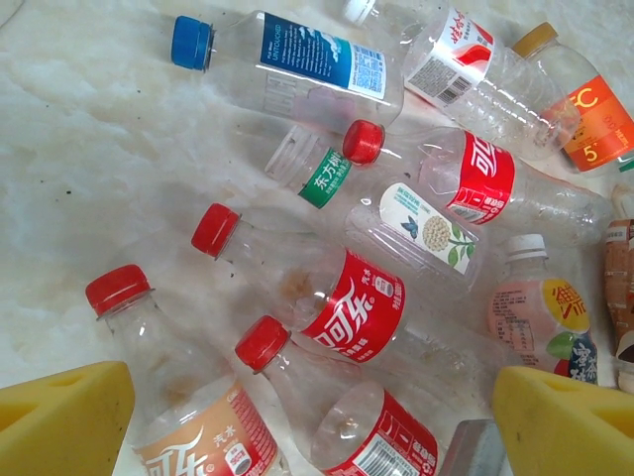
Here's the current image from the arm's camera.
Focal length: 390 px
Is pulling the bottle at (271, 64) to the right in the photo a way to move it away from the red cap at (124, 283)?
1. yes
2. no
1
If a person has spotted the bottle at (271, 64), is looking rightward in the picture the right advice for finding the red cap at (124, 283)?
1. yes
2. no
2
